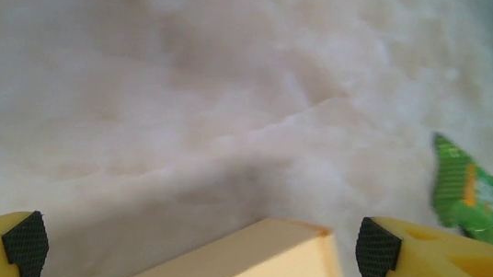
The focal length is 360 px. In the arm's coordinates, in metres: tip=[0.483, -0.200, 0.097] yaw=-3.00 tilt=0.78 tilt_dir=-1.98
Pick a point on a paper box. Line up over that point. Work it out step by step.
Paper box: at (233, 272)
Spot straight below the gripper: (121, 205)
Error right in the picture ≈ 0.034 m
Error up in the picture ≈ -0.023 m
Picture right, in the arm's axes = (cos(yaw), sin(yaw)) = (cos(-3.00), sin(-3.00)) = (-0.990, -0.141)
Picture up, in the arm's axes = (-sin(yaw), cos(yaw)) = (0.141, -0.990)
Move = error right · picture right + error up · picture up = 0.034 · (-0.990, -0.141) + (-0.023) · (0.141, -0.990) = (-0.037, 0.018) m
Goal = tip + move = (0.483, -0.200) + (-0.037, 0.018) = (0.446, -0.182) m
Distance to move = √((-0.037)² + 0.018²) = 0.041 m
Already lined up (within 0.02 m)? 0.041 ≥ 0.02, so no
